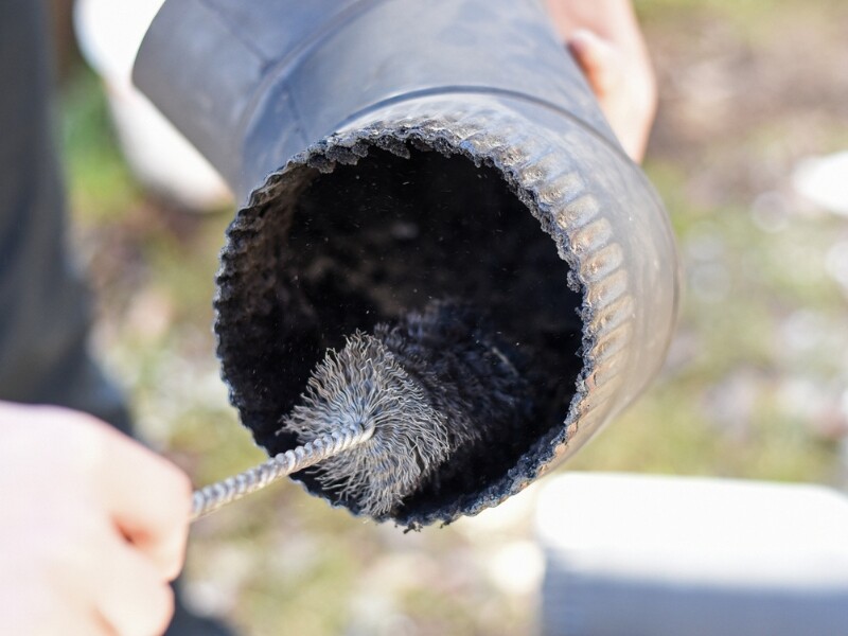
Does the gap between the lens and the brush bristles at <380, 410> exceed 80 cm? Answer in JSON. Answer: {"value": false}
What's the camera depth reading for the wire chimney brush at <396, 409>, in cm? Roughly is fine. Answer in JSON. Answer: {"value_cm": 47}
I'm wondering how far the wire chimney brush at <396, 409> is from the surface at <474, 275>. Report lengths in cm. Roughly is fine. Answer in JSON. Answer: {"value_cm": 6}
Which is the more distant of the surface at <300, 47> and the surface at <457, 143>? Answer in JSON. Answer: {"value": "surface at <300, 47>"}
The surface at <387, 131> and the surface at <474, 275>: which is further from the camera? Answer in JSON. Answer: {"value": "surface at <474, 275>"}
